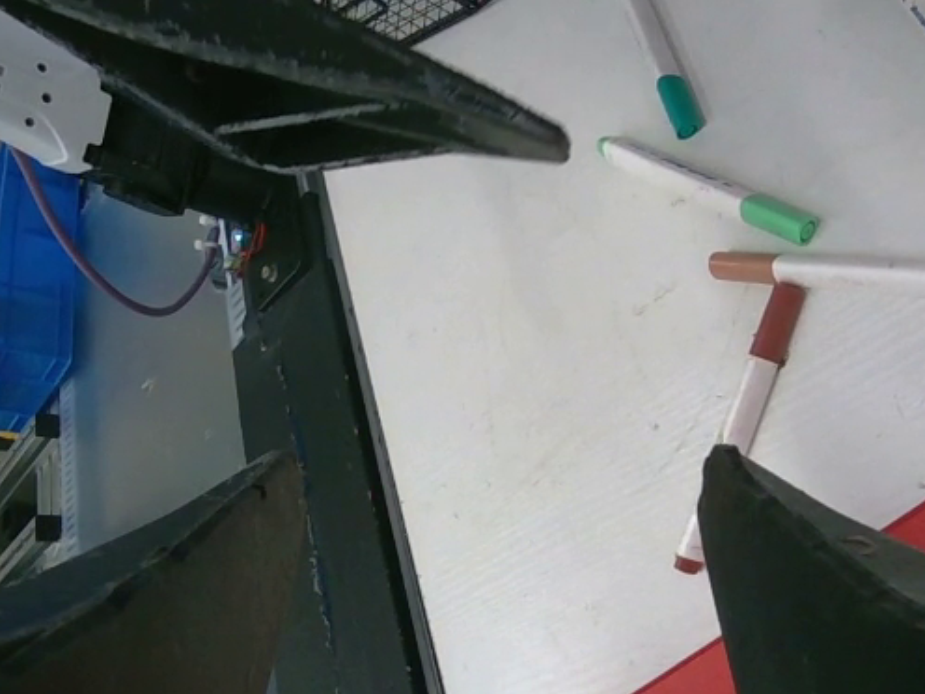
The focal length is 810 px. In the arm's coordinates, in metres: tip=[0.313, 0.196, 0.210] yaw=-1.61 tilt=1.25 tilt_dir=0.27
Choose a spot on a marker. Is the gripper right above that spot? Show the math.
Marker: at (722, 196)
Where the gripper would land: (876, 518)
Offset right in the image ≈ -0.045 m
Offset up in the image ≈ 0.138 m
Image right, in the arm's axes = (cos(yaw), sin(yaw)) = (cos(-1.61), sin(-1.61)) = (-0.039, -0.999)
Image up, in the arm's axes = (-sin(yaw), cos(yaw)) = (0.999, -0.039)
Move = offset right · image right + offset up · image up = -0.045 · (-0.039, -0.999) + 0.138 · (0.999, -0.039) = (0.140, 0.040) m
Target = tip + move = (0.313, 0.196) + (0.140, 0.040) = (0.453, 0.236) m
Distance to move = √(0.140² + 0.040²) = 0.146 m
Lined up (within 0.02 m)? 0.146 ≥ 0.02, so no
